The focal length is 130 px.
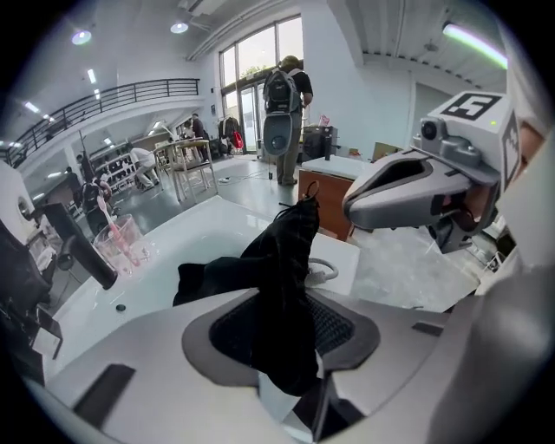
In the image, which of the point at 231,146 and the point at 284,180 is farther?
the point at 231,146

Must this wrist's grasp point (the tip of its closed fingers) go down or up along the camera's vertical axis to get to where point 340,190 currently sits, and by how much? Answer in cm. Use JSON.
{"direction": "up", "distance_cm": 23.7}

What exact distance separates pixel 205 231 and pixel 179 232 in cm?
6.6

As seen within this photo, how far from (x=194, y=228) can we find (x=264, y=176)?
2.06 meters

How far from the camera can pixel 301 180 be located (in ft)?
2.54

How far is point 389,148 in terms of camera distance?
1911 mm

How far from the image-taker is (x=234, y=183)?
1904mm

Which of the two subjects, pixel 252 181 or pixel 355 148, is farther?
pixel 355 148

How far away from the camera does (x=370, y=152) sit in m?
2.19

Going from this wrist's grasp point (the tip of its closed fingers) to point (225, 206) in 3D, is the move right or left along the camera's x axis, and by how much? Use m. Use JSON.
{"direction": "left", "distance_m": 0.152}

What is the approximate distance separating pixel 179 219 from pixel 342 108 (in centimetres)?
323.2

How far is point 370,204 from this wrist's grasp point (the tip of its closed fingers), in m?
0.09

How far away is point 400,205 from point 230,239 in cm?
26.3

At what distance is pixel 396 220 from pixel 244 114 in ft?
15.98

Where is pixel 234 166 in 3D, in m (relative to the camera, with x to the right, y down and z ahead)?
(-0.994, -1.273, 2.700)

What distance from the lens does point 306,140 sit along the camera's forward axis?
7.450 ft

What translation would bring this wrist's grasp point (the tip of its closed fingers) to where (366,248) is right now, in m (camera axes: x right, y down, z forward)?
(0.842, 0.186, 1.024)

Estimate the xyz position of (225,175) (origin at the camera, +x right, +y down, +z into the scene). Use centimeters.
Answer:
(-97.8, -88.9, 222.6)

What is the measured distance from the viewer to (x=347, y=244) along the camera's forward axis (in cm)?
21.4

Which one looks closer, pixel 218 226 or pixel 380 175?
pixel 380 175

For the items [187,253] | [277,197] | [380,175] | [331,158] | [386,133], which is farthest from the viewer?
[386,133]

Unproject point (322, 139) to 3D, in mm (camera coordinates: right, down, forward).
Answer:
(781, -1550, 2084)

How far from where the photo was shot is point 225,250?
266 mm

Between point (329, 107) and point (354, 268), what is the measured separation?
321.7 centimetres

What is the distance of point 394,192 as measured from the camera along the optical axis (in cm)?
7.4

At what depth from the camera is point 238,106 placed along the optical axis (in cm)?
321.5

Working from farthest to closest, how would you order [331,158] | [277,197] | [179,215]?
[277,197]
[331,158]
[179,215]
